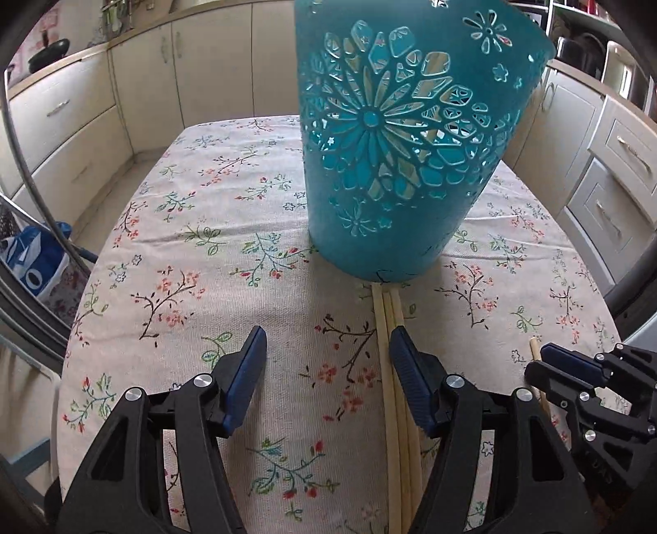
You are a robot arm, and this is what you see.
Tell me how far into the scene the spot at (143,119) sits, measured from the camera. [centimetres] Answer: Approximately 87.4 cm.
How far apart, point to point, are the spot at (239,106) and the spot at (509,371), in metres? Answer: Approximately 1.266 m.
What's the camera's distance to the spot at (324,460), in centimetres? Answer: Approximately 9.1 cm.
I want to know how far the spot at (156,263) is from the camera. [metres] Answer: Approximately 0.151 m.
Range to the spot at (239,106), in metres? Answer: Approximately 0.946 m.
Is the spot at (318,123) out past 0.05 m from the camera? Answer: Yes.
